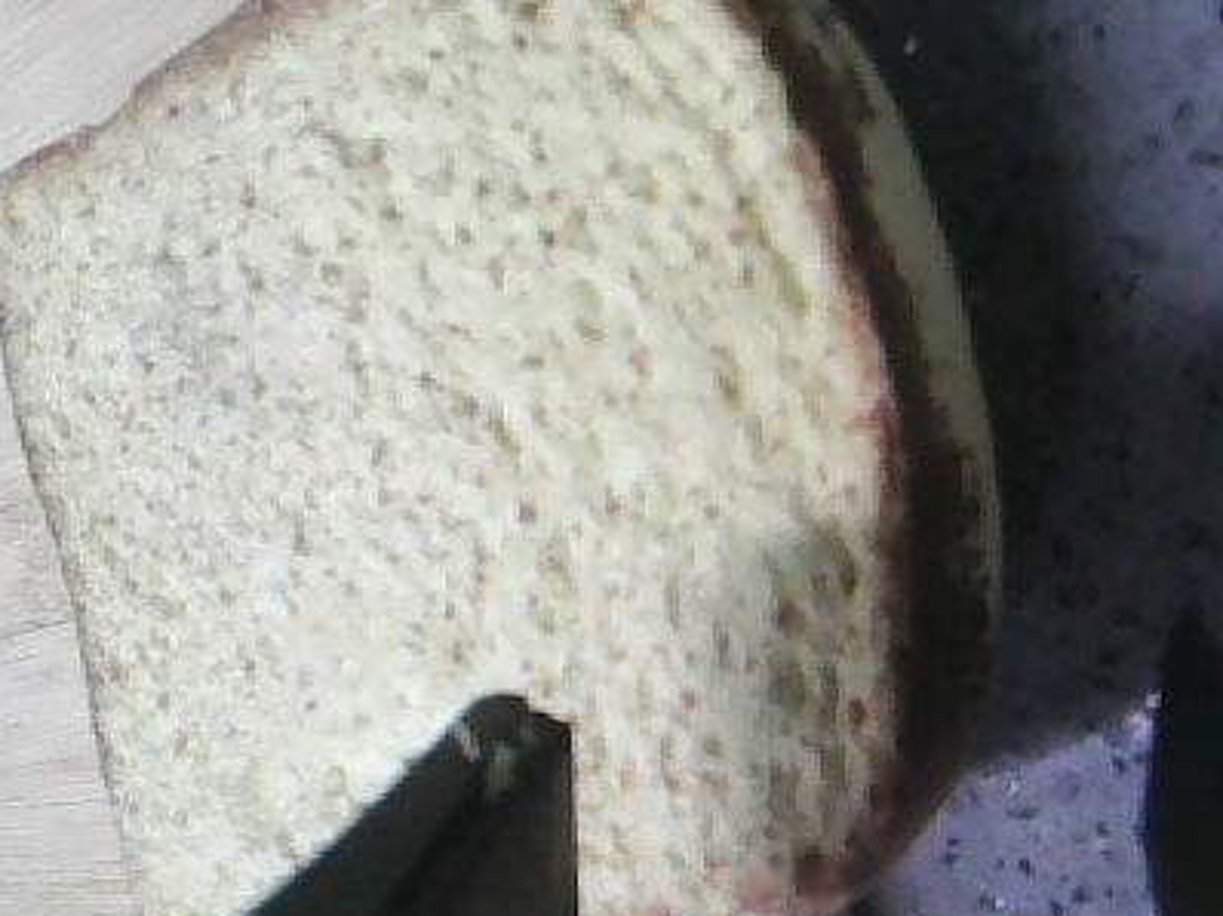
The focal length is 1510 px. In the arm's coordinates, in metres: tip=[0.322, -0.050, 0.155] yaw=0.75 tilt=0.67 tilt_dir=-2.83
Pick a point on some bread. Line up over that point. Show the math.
Bread: pixel (483, 333)
Spot straight below the gripper: (984, 730)
Offset right in the image ≈ -0.054 m
Offset up in the image ≈ 0.035 m
Image right, in the arm's axes = (cos(yaw), sin(yaw)) = (cos(0.75), sin(0.75)) = (0.732, 0.682)
Image up, in the arm's axes = (-sin(yaw), cos(yaw)) = (-0.682, 0.732)
Move = offset right × image right + offset up × image up = -0.054 × (0.732, 0.682) + 0.035 × (-0.682, 0.732) = (-0.063, -0.011) m
New position = tip + move = (0.322, -0.050) + (-0.063, -0.011) = (0.259, -0.061) m
Distance to move = √((-0.063)² + (-0.011)²) = 0.064 m
Lined up to begin with (within 0.02 m)? 0.064 ≥ 0.02, so no
